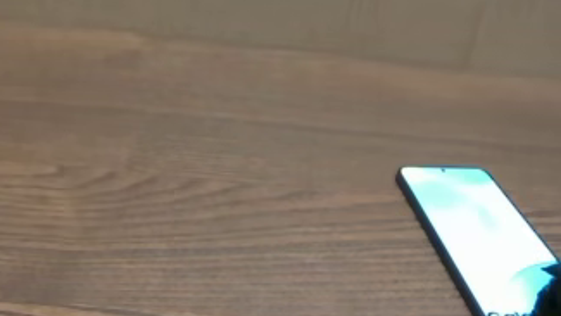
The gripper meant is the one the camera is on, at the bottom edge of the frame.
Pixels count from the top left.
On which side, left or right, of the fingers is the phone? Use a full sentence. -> With the gripper as reference, the phone sits to the right.
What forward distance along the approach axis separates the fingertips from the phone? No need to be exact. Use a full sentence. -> The phone lies ahead of the gripper tips, along the gripper axis, by 210 mm.
